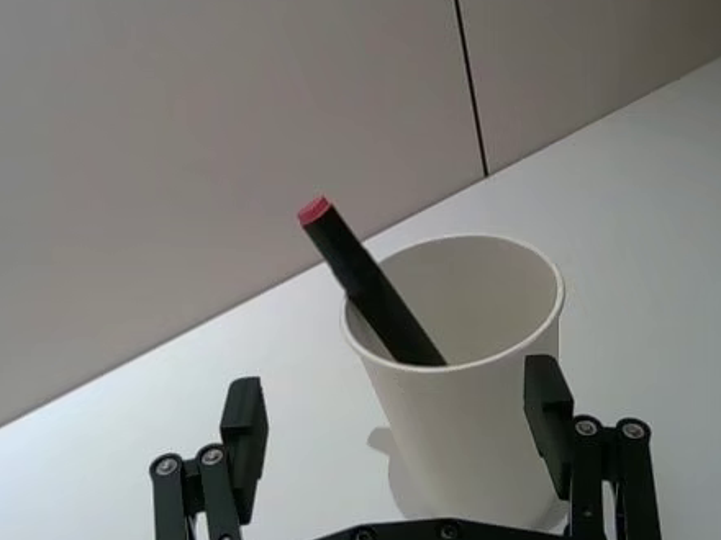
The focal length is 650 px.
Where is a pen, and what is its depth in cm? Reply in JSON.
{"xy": [369, 288], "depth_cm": 25.3}
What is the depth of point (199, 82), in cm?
42.7
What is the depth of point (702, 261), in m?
0.41
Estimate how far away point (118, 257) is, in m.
0.43
